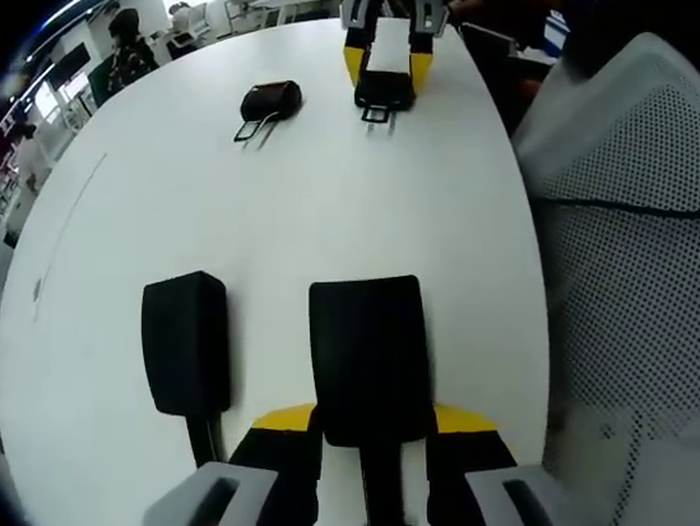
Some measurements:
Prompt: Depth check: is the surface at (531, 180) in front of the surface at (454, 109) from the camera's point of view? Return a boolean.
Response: True

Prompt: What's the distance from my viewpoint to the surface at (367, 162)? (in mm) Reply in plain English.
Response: The surface at (367, 162) sits 191 mm from the camera.

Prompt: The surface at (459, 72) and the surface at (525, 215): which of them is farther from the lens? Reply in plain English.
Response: Looking at the surface at (459, 72) and the surface at (525, 215), the one further back is the surface at (459, 72).

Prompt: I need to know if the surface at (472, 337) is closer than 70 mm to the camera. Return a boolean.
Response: False

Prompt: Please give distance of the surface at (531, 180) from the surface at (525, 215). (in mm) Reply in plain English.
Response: From the surface at (531, 180) to the surface at (525, 215) it is 54 mm.

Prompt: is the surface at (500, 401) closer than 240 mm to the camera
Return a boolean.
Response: True

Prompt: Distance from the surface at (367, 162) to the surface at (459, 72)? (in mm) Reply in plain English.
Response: A straight line from the surface at (459, 72) to the surface at (367, 162) would be 222 mm long.

